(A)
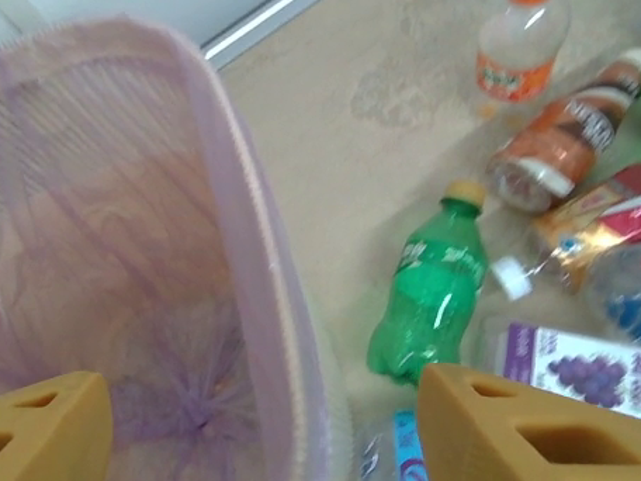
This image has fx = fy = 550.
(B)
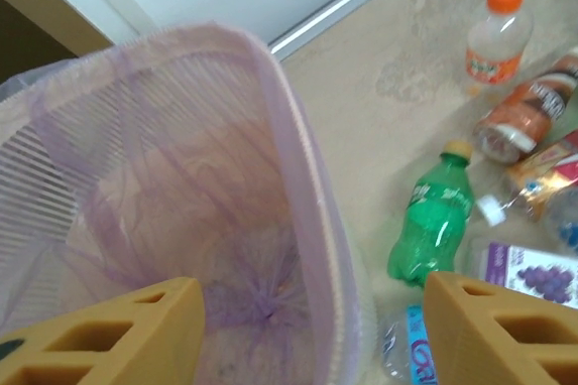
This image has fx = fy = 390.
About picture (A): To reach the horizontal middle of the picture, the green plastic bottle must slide left.
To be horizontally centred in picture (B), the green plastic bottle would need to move left.
